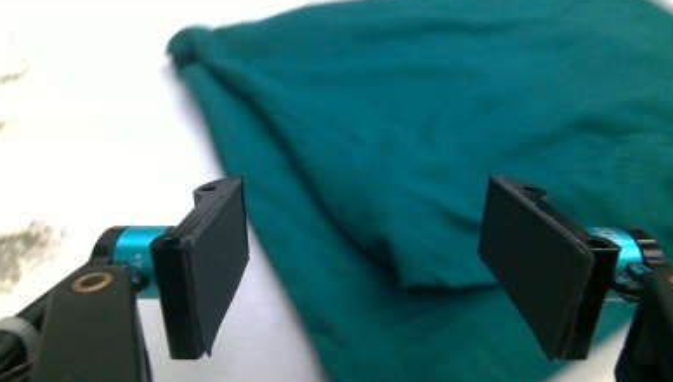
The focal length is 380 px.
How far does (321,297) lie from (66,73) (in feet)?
0.595

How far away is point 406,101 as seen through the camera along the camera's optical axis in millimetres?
197

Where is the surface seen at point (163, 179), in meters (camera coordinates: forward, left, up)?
(0.159, 0.074, 0.005)

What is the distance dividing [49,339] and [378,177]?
12.5 centimetres

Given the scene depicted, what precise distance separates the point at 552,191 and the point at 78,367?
17.6cm

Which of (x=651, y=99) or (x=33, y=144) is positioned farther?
(x=651, y=99)

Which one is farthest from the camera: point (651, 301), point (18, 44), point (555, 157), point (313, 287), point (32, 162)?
point (18, 44)

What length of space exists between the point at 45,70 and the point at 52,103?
0.097 ft

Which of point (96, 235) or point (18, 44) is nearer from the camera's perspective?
point (96, 235)

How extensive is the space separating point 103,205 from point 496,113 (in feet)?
0.623

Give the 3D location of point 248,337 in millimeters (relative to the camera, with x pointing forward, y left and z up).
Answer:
(123, 29, -48)

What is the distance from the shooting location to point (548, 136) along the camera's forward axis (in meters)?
0.190

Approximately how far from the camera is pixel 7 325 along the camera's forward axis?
0.197 feet

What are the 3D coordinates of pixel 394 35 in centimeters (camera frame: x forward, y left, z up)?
(23.5, -3.6, 9.6)

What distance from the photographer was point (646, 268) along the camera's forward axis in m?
0.074

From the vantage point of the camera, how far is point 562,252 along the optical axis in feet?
0.246

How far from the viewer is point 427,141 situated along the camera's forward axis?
0.588 ft

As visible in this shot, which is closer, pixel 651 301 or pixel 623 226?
pixel 651 301

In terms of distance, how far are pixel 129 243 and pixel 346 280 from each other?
0.078m

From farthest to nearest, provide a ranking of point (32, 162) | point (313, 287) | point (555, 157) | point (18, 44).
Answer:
point (18, 44)
point (555, 157)
point (32, 162)
point (313, 287)

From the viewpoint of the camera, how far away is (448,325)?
0.421ft

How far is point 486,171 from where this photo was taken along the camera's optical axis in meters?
0.172

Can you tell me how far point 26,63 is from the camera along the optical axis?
0.651ft
